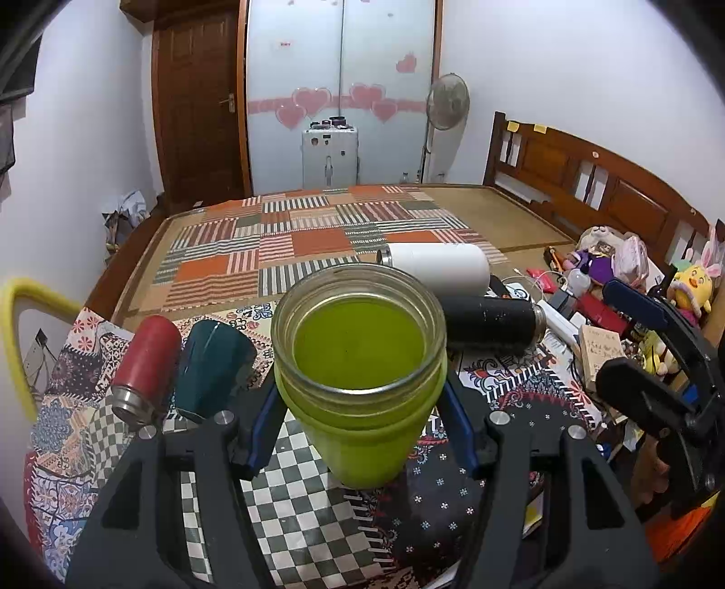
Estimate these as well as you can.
> Find the depth of the teal cup seen at (x=212, y=367).
(1) 36.6 cm (2) 20.6 cm (3) 64.7 cm (4) 114.6 cm
2
> distance camera the point at (x=211, y=289)
(1) 67.8 cm (2) 116.8 cm
1
> Depth estimate for the red cup seen at (x=145, y=367), please.
(1) 20.7 cm (2) 34.5 cm
1
> Can you tell me whether the patterned cloth seen at (x=316, y=512) or the white flask seen at (x=439, y=267) is closer to the camera?
(1) the patterned cloth (2) the white flask
1
> What is the distance between the camera and the black flask seen at (x=493, y=326)?
(1) 26.8 cm (2) 52.3 cm
1
> Looking at this photo, what's the depth of the point at (x=262, y=408)?
(1) 8.3 cm (2) 17.9 cm
1
> Find the distance between the point at (x=537, y=351) and the camera.
(1) 30.0 cm (2) 54.5 cm
1
> What's the 3D distance the patterned cloth seen at (x=316, y=512) to the point at (x=438, y=133)?
(1) 249.0 cm (2) 1065.9 cm (3) 515.2 cm
1
